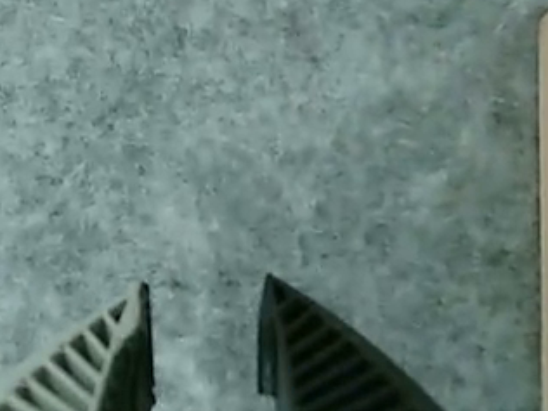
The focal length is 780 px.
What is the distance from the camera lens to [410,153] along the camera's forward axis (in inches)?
6.96

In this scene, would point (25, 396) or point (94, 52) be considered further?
point (94, 52)

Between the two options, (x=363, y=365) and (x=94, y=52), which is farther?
(x=94, y=52)

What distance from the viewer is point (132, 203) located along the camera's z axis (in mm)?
176

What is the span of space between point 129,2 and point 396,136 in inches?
2.71

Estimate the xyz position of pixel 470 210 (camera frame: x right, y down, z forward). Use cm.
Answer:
(4.3, 0.1, 17.5)

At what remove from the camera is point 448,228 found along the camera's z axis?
0.175m

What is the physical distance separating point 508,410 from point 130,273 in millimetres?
87

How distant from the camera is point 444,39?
0.589ft

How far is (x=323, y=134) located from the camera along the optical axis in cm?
17.7

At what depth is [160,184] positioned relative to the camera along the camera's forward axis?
0.579ft

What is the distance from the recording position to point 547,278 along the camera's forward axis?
6.65 inches

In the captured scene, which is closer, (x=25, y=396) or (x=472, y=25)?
(x=25, y=396)

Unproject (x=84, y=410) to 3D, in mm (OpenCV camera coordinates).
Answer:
(-24, 26, 98)

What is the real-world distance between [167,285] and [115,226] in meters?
0.018

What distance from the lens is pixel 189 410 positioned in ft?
0.562

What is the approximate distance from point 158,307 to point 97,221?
0.024 meters

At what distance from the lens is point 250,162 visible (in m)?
0.177

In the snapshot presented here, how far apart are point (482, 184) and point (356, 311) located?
0.040 m

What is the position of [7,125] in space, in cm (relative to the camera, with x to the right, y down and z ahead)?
(-6.1, -1.8, 17.7)

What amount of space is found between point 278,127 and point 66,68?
0.051 metres
